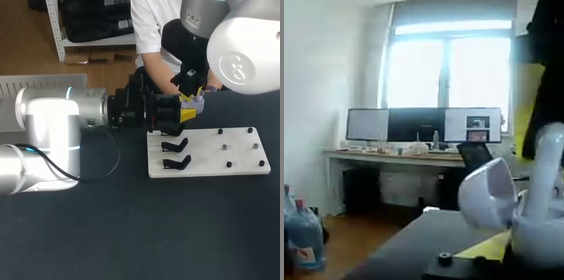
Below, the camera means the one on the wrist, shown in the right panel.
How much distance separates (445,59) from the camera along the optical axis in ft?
9.83

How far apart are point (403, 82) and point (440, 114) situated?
87.1 cm

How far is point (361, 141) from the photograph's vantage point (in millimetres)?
2870

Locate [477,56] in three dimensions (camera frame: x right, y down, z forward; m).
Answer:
(0.559, -0.919, 2.858)

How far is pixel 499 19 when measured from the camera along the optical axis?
2.66 m

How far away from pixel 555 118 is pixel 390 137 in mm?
2706

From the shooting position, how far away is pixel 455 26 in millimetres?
2901

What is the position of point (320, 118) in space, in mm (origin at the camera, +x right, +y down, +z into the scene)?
(-1119, -203, 2685)

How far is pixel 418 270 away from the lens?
39.5cm

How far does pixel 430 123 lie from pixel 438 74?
714 mm

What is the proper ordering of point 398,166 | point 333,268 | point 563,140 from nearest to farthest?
point 563,140
point 333,268
point 398,166

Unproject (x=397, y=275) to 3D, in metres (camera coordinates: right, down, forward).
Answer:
(-0.059, 0.202, 0.382)

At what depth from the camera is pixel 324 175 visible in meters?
2.73

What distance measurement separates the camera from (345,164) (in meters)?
3.06

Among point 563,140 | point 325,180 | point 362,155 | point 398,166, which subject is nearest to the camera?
point 563,140

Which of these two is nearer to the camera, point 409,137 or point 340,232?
point 340,232

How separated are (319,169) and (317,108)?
592 mm

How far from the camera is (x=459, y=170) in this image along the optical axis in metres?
2.24

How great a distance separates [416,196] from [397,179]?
295 millimetres

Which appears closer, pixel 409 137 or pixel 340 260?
pixel 340 260

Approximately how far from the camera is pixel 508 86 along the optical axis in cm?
272.3

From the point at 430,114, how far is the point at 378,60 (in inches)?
44.77

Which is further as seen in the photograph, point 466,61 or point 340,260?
point 466,61
